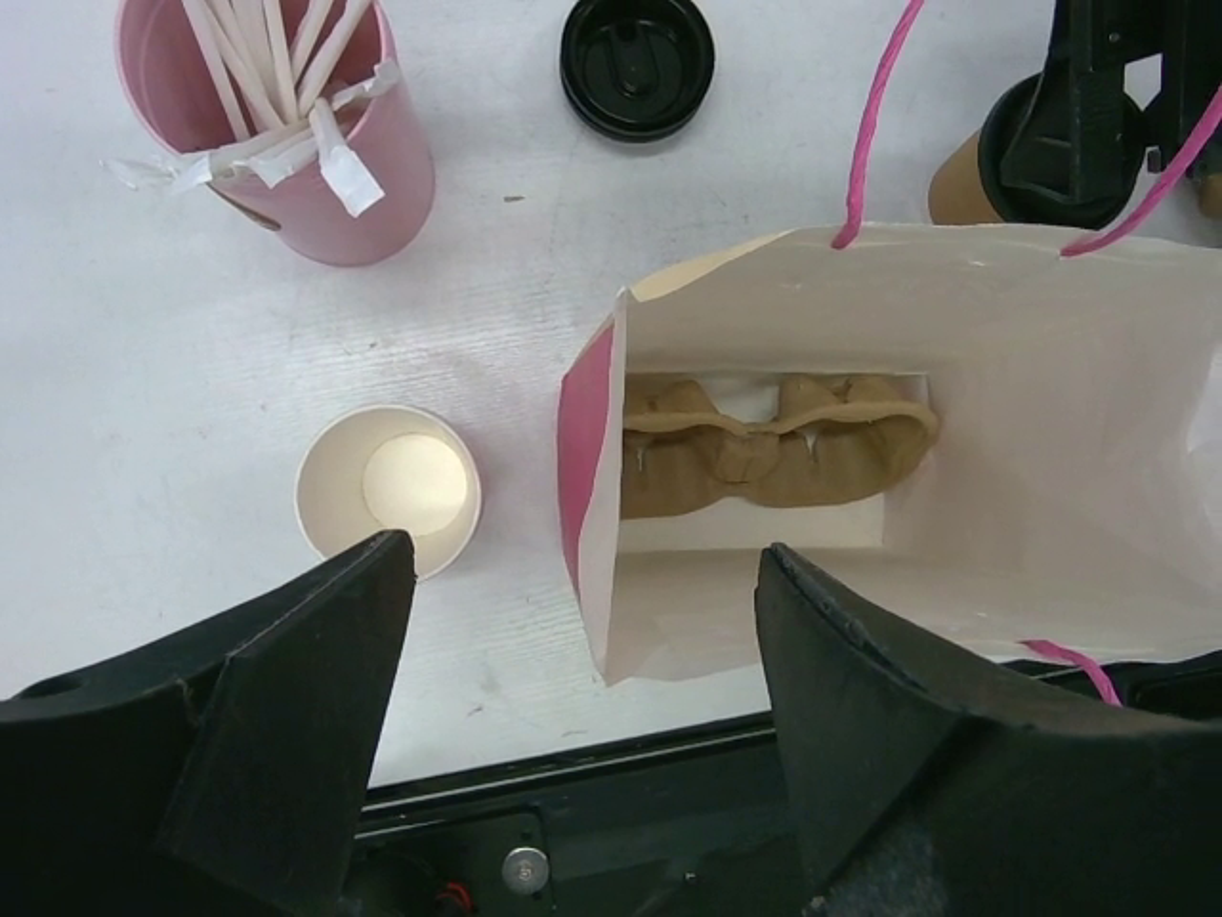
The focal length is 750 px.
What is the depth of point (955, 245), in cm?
22.2
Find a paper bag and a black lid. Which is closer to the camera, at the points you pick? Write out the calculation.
Paper bag: at (1058, 516), depth ≈ 31.9 cm
Black lid: at (634, 56), depth ≈ 44.4 cm
Compare the depths: 31.9 < 44.4
Closer: paper bag
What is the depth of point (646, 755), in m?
0.478
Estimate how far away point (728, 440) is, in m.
0.406
